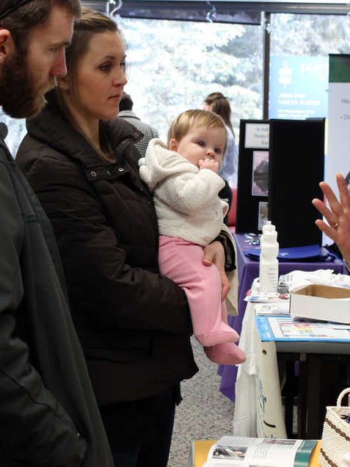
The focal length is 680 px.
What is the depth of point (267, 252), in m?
2.87
